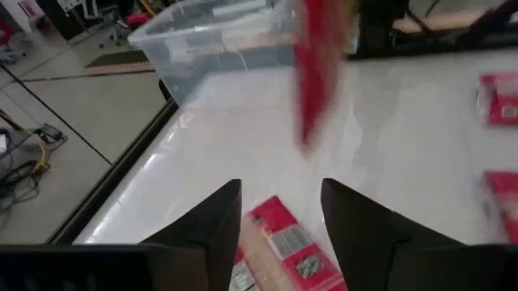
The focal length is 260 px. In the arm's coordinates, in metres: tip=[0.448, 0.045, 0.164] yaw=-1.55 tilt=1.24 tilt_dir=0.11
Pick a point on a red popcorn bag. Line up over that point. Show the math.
Red popcorn bag: at (497, 96)
Spot straight below the gripper: below the image
Gap right in the image ≈ 0.259 m
Gap up in the image ≈ 0.219 m
Image right, in the arm's axes = (cos(yaw), sin(yaw)) = (cos(-1.55), sin(-1.55)) = (0.021, -1.000)
Image up, in the arm's axes = (-sin(yaw), cos(yaw)) = (1.000, 0.021)
Move = gap right · image right + gap up · image up = 0.259 · (0.021, -1.000) + 0.219 · (1.000, 0.021) = (0.224, -0.254) m
New position = tip + move = (0.448, 0.045) + (0.224, -0.254) = (0.672, -0.209) m
Length of the move = √(0.224² + (-0.254)²) = 0.339 m
Lined up to begin with (within 0.02 m)? 0.339 ≥ 0.02, so no
